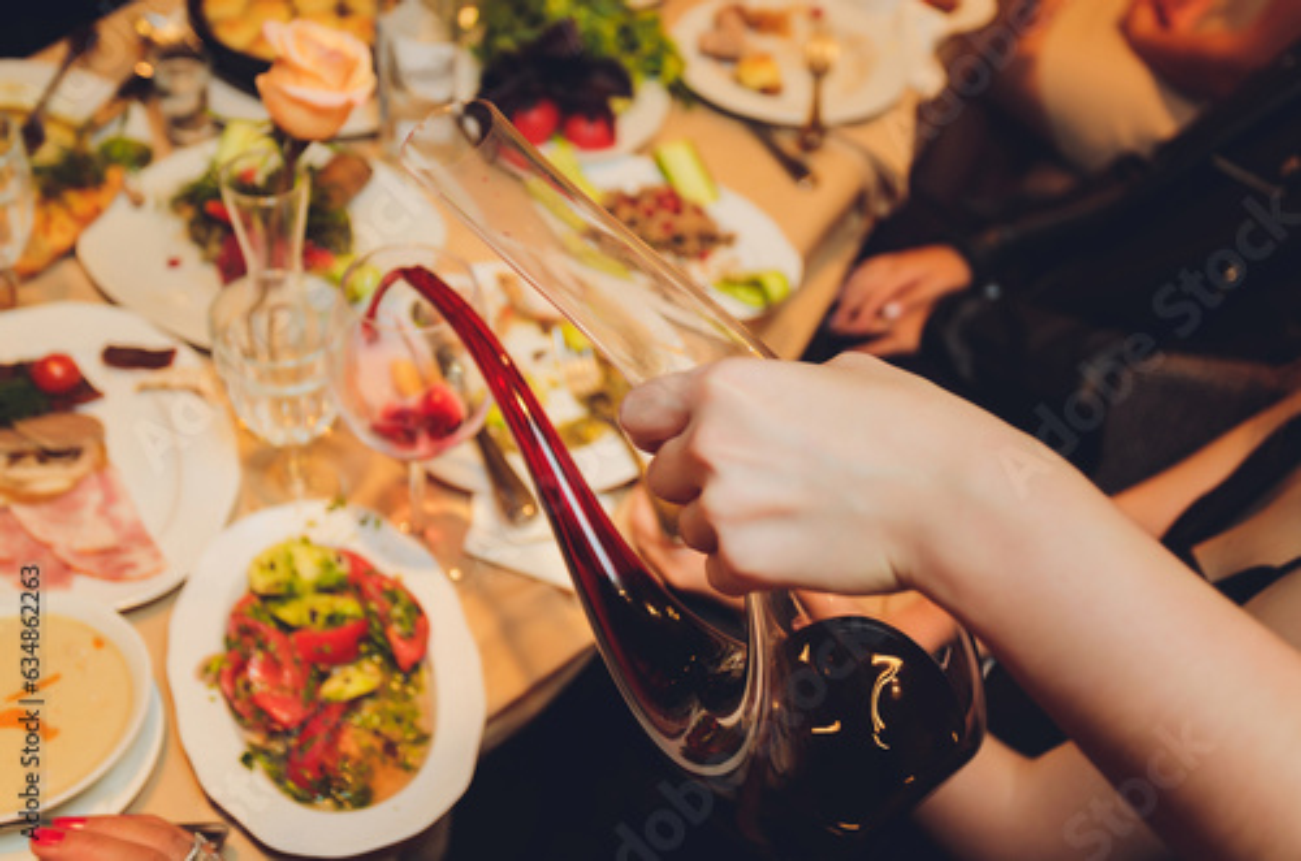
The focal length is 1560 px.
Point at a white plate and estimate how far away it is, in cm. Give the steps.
Position in the image: (178, 264)
Endpoints: (84, 264), (433, 206)
Apparent span = sqrt((433 - 84)^2 + (264 - 206)^2) = 354 px
Real span: about 24.7 cm
Depth = focal length * real span / apparent span = 1560 * 24.7 / 354 = 108.8 cm
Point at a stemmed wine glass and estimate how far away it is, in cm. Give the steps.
Position in the image: (404, 368)
Endpoints: (388, 245), (425, 537)
Apparent span = sqrt((425 - 388)^2 + (537 - 245)^2) = 294 px
Real span: about 17.3 cm
Depth = focal length * real span / apparent span = 1560 * 17.3 / 294 = 91.8 cm
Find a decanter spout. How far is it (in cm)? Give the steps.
Position in the image: (615, 581)
Endpoints: (422, 269), (735, 768)
Apparent span = sqrt((735 - 422)^2 + (768 - 269)^2) = 589 px
Real span: about 28.8 cm
Depth = focal length * real span / apparent span = 1560 * 28.8 / 589 = 76.3 cm
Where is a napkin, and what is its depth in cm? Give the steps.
Position in the image: (519, 542)
Endpoints: (469, 529), (563, 557)
Apparent span = sqrt((563 - 469)^2 + (557 - 529)^2) = 98 px
Real span: about 6.0 cm
Depth = focal length * real span / apparent span = 1560 * 6.0 / 98 = 95.5 cm
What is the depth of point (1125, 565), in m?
0.645
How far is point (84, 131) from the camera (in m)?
1.131
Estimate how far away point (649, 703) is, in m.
0.763
